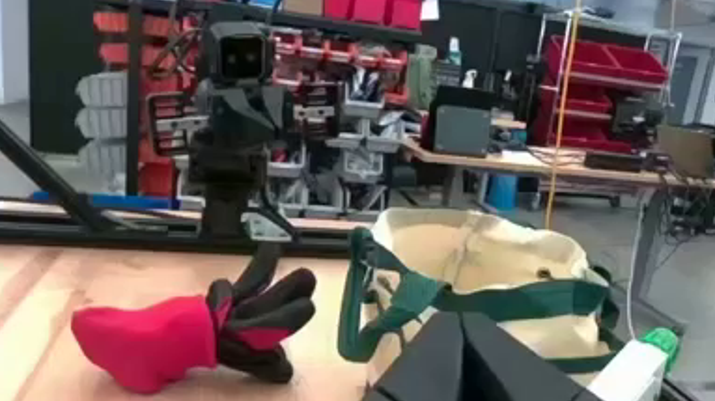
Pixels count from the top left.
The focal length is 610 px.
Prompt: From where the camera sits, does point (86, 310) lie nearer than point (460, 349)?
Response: No

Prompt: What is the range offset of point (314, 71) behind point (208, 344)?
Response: ~177.1 centimetres

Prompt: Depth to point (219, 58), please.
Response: ~58.5 centimetres

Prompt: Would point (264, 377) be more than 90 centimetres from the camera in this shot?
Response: No

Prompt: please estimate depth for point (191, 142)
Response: ~57.9 centimetres

